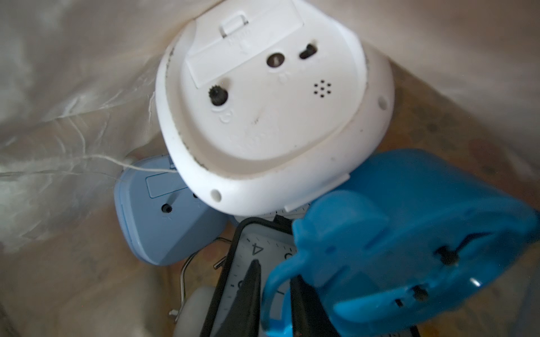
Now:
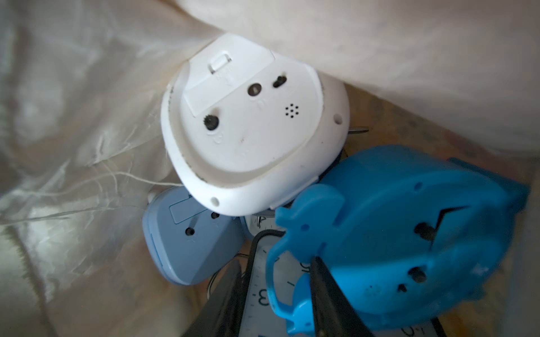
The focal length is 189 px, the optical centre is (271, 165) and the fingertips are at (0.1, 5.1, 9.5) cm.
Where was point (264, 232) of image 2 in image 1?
[251, 219]
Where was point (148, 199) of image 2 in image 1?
[123, 166]
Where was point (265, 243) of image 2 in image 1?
[250, 232]
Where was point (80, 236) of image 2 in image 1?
[33, 200]
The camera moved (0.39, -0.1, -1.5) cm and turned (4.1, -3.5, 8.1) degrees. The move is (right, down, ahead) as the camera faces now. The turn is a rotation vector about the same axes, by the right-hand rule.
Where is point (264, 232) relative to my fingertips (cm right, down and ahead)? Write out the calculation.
Match in image 1: (251, 219)
Lens distortion: small
Corrected for the turn = (251, 219) rotated by (-4.1, 3.5, -8.1) degrees = (271, 235)
Disparity in x = 271 - 264 = 7 px, too small to triangulate
Estimated depth ≈ 16.7 cm
Right of the camera ≈ -0.7 cm
Down from the camera ≈ 5.5 cm
From the fingertips = (right, down, depth) - fingertips = (-0.7, 5.5, 16.7) - (0.1, 5.1, 9.5) = (-0.8, 0.4, 7.2) cm
Is that point where the fingertips would close? no
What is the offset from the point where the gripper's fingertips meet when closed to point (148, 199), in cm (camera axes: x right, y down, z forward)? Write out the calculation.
Match in image 1: (123, 166)
Lens distortion: small
Corrected for the turn = (123, 166) rotated by (-4.1, 3.5, -8.1) degrees = (142, 198)
Disparity in x = 142 - 148 = -6 px, too small to triangulate
Estimated depth ≈ 18.3 cm
Right of the camera ≈ -11.9 cm
Down from the camera ≈ 3.1 cm
From the fingertips = (right, down, depth) - fingertips = (-11.9, 3.1, 18.3) - (0.1, 5.1, 9.5) = (-12.0, -2.0, 8.8) cm
Is that point where the fingertips would close? no
